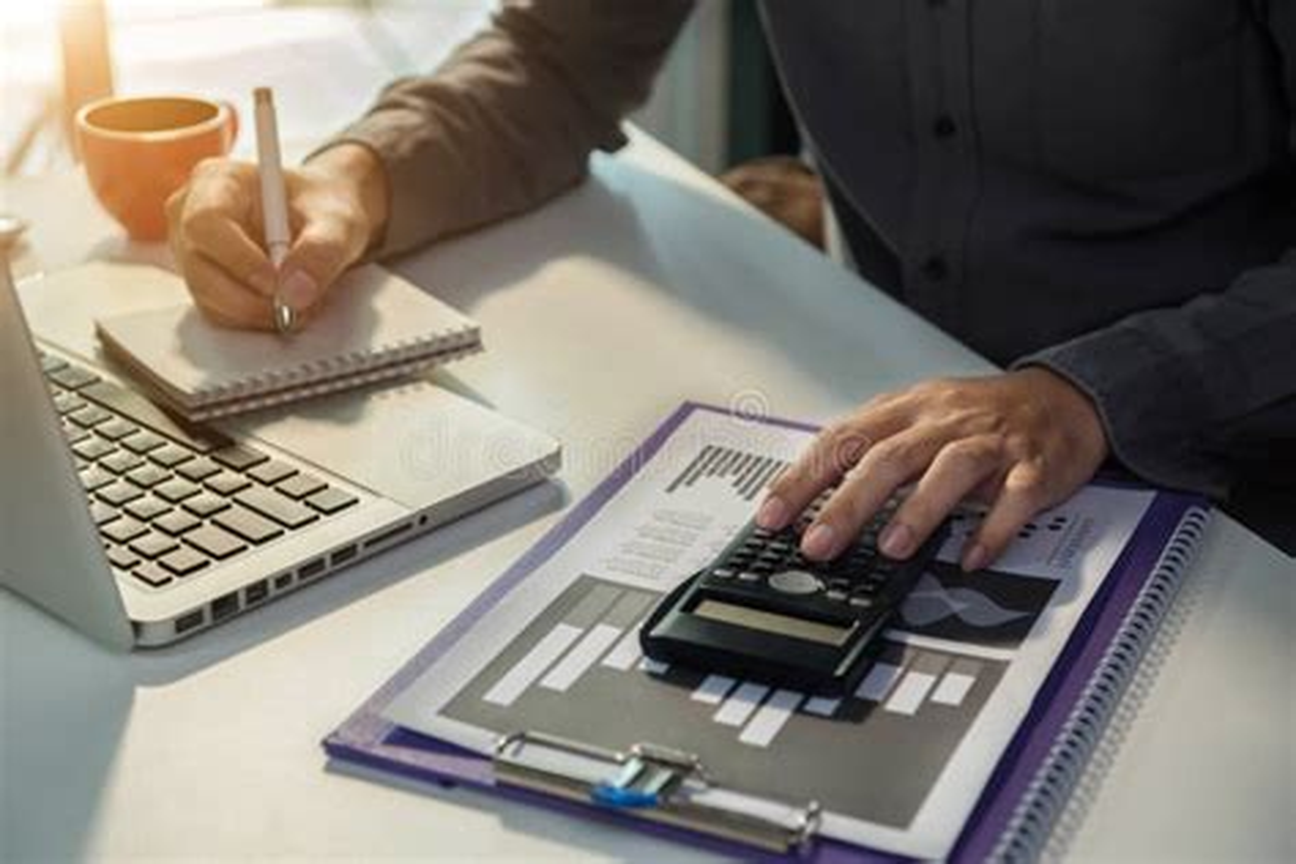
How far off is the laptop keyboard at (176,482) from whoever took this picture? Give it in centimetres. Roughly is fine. Around 125 centimetres
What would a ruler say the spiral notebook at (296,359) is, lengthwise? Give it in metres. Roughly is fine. Around 0.17 metres
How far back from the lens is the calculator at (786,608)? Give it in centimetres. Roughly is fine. Around 114 centimetres
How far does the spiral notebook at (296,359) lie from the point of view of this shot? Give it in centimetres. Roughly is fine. Around 135 centimetres
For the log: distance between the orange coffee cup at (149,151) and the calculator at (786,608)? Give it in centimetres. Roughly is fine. Around 55 centimetres
